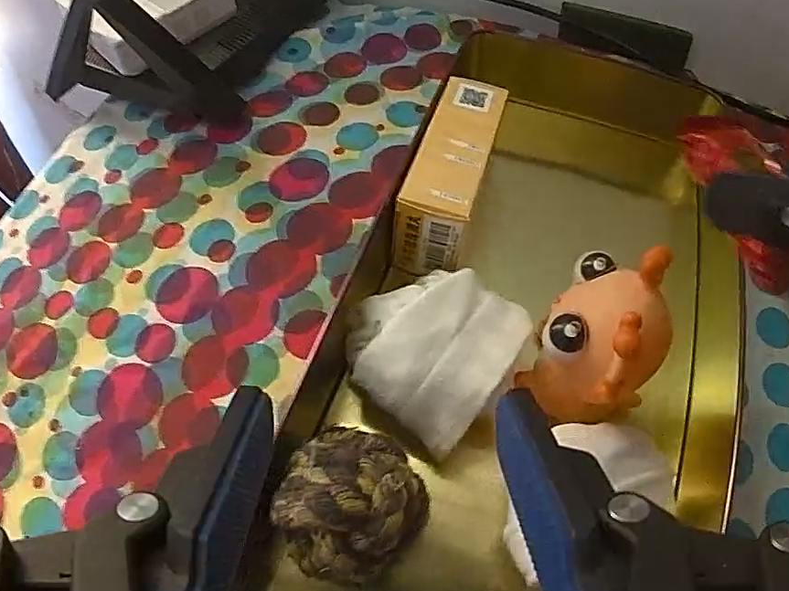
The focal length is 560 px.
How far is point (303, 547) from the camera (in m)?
0.156
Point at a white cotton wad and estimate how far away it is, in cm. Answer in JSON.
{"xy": [434, 350], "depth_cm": 19.4}
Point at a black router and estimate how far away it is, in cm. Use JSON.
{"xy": [200, 78], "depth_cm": 29.0}
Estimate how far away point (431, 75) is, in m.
0.357
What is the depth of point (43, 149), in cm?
80.8
